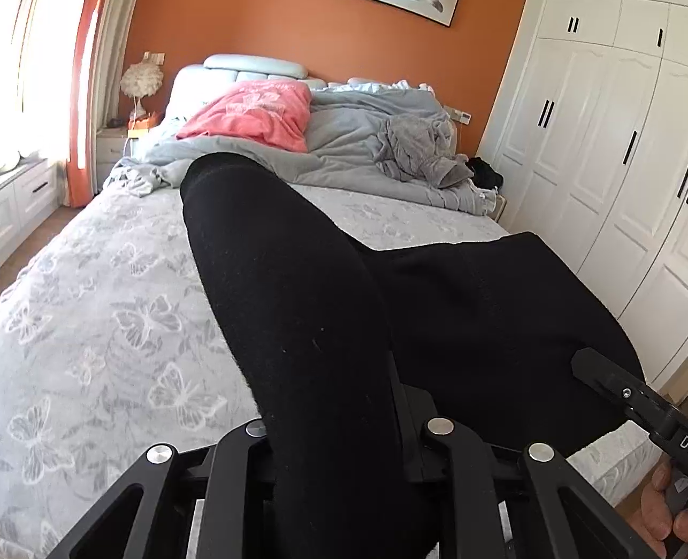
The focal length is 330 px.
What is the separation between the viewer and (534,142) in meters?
2.00

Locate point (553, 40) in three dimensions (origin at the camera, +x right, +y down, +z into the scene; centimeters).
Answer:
(156.9, -182.2, 163.9)

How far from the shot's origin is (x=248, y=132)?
4.101 feet

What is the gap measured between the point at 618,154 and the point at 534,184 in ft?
2.46

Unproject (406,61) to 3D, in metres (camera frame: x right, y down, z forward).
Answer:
(0.432, -1.541, 1.945)

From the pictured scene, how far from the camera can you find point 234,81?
158.9cm

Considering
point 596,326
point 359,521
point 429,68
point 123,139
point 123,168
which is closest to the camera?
point 359,521

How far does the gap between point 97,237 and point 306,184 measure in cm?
82.9

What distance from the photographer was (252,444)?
0.248 feet

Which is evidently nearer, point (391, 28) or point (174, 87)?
point (174, 87)

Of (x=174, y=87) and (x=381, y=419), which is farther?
(x=174, y=87)

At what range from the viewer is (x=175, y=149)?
1.08 meters

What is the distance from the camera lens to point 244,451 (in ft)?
0.24

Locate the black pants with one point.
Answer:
(325,350)

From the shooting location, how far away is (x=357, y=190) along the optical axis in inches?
54.44

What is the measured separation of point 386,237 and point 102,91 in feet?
6.75

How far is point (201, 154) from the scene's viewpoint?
1087mm

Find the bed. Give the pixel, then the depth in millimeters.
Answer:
(83, 340), 431 millimeters

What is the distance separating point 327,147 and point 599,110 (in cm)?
171.9
